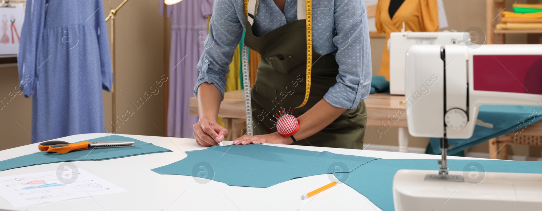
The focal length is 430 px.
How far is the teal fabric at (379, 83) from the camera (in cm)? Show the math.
Edge pixels: (370, 84), (389, 84)
Real size parallel to the image plane ~ 12.5 cm
Size in pixels = 389 - 370 = 19 px
Depth = focal length * real size / size in pixels = 430 * 12.5 / 19 = 282.9 cm
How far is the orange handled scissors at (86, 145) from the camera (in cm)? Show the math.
Edge pixels: (38, 145), (134, 145)
Real size parallel to the image plane ~ 29.3 cm
Size in pixels = 134 - 38 = 96 px
Depth = focal length * real size / size in pixels = 430 * 29.3 / 96 = 131.2 cm
